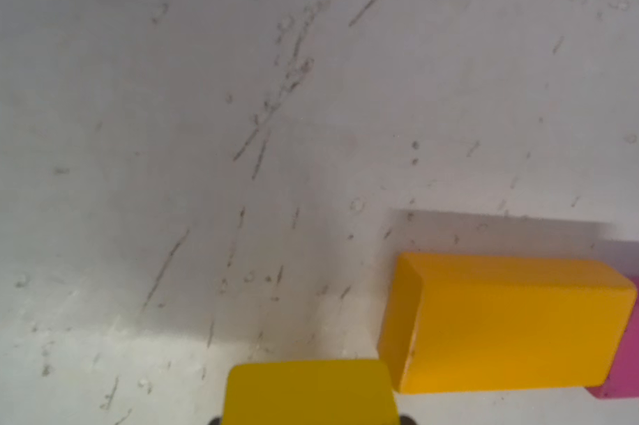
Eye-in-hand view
What is the longest dimension of the yellow block seen at (490, 322)? A rough figure will do. -> The longest visible dimension of the yellow block seen at (490, 322) is 62 millimetres.
depth from camera for the yellow block seen at (490, 322)
A rough figure will do. -> Measured from the camera, the yellow block seen at (490, 322) is 110 millimetres away.
gripper aperture needed for the yellow block seen at (490, 322)? A rough figure will do. -> In reality, the yellow block seen at (490, 322) is 31 millimetres wide.
